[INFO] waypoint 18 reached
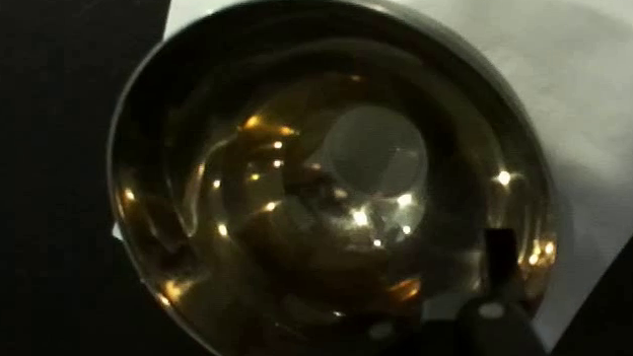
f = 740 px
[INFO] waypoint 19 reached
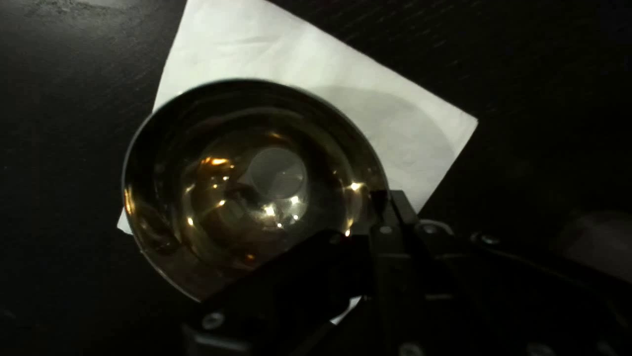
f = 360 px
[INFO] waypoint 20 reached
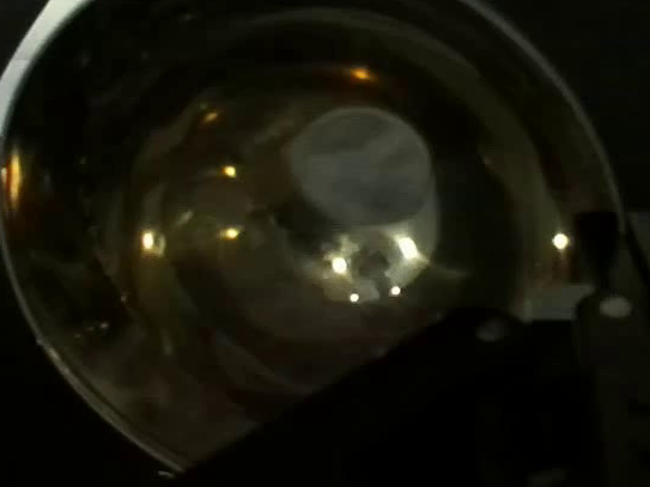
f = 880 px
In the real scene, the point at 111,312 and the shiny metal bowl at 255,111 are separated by 6 centimeters, point to point.
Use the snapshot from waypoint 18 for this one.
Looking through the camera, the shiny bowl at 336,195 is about 23 centimeters away.
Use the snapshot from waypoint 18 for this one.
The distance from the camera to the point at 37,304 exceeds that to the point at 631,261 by 10 centimeters.
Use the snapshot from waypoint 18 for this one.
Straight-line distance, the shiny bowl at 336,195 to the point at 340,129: 2 centimeters.
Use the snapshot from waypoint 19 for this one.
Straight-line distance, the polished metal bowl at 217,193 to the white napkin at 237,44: 8 centimeters.
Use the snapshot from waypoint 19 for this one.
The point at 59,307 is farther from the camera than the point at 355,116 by 7 centimeters.
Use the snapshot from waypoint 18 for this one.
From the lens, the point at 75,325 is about 33 centimeters away.
